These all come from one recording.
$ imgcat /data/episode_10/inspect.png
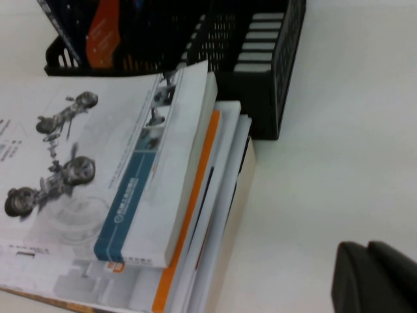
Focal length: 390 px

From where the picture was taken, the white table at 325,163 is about 39.2 cm away.
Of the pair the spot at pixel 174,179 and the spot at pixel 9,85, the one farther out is the spot at pixel 9,85.
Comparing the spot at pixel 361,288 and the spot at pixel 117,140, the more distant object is the spot at pixel 117,140.
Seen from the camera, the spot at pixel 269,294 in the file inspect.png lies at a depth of 31.9 cm.
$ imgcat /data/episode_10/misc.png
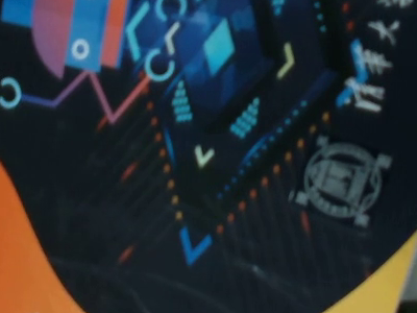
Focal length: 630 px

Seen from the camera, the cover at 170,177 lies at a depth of 12.3 cm.
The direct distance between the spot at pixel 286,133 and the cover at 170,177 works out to 2.5 cm.
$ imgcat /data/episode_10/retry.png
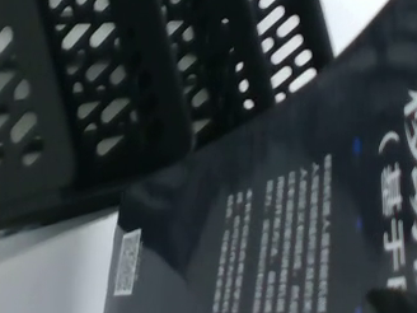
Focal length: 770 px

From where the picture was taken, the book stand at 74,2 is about 43.5 cm away.
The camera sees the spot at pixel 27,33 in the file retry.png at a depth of 34.4 cm.
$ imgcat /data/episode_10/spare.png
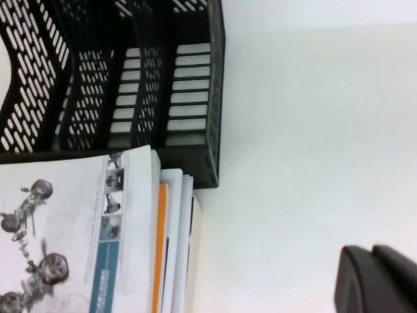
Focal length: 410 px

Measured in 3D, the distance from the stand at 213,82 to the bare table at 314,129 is 15.0 cm.
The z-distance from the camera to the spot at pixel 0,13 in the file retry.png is 35.6 cm.
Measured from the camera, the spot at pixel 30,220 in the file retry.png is 35.2 cm away.
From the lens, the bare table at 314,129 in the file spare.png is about 52.5 cm away.
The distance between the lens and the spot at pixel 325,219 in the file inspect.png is 35.3 cm.
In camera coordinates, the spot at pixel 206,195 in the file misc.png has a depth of 12.1 cm.
